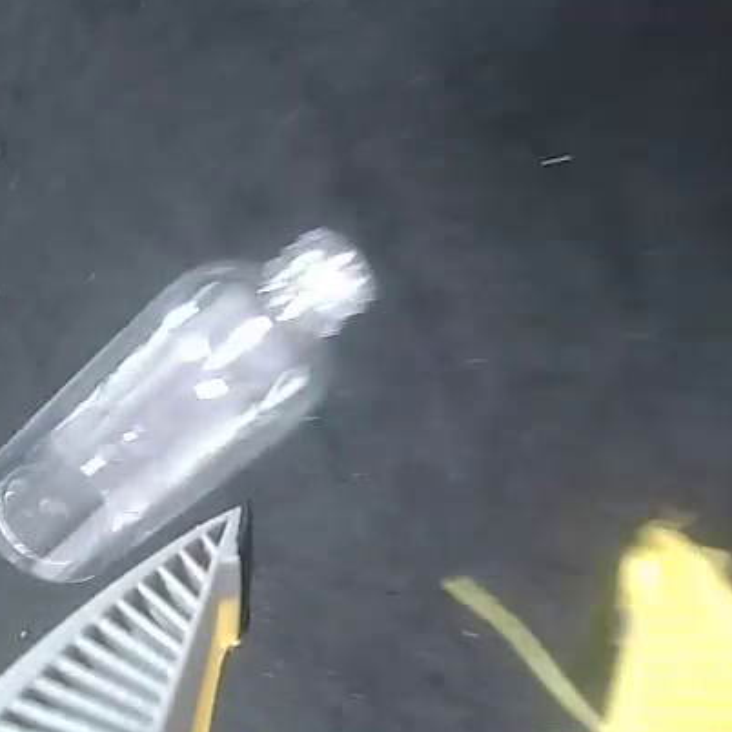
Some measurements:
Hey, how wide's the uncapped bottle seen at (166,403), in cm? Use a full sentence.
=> The true width of the uncapped bottle seen at (166,403) is 5.0 centimetres.
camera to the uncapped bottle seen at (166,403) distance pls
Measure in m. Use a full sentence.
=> The uncapped bottle seen at (166,403) has a depth from the camera of 0.229 metres.
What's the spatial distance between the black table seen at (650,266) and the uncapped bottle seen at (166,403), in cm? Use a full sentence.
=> The black table seen at (650,266) and the uncapped bottle seen at (166,403) sit about 12.9 centimetres from each other.
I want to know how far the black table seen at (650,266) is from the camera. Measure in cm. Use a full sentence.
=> The distance from the camera to the black table seen at (650,266) is 17.3 centimetres.
